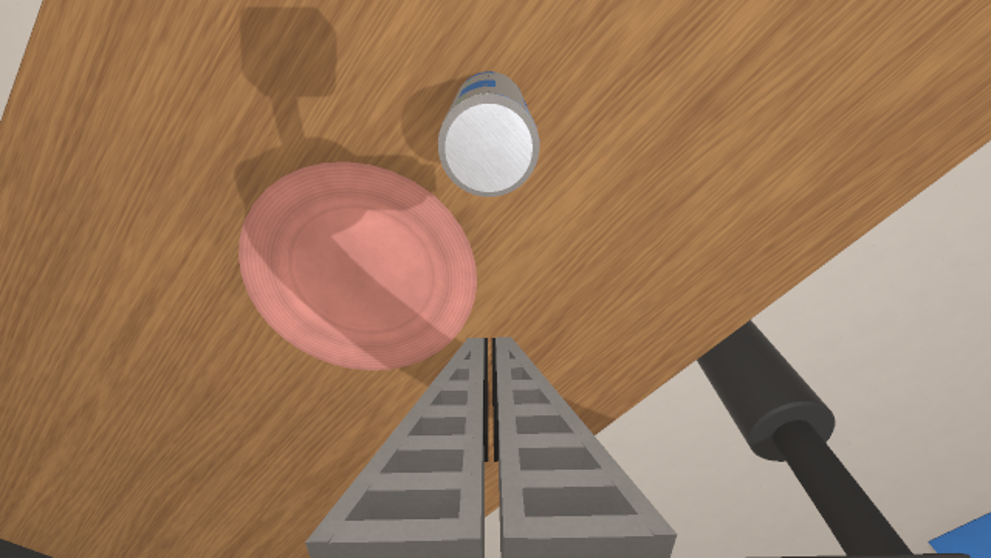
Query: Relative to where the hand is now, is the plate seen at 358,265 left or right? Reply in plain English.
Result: I'm going with left.
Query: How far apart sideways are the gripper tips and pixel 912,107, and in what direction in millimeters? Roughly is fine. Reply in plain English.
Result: 329 mm to the right, more or less.
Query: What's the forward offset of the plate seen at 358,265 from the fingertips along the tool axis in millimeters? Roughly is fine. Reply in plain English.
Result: 283 mm in the pointing direction.
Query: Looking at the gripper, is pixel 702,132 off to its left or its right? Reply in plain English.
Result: That's right.
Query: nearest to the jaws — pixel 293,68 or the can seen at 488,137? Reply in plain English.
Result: The can seen at 488,137 is closer.
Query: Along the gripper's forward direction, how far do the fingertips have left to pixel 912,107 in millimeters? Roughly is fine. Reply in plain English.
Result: About 284 mm, forward only.
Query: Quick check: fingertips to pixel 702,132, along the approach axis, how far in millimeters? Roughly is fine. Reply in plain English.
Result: 285 mm or so.
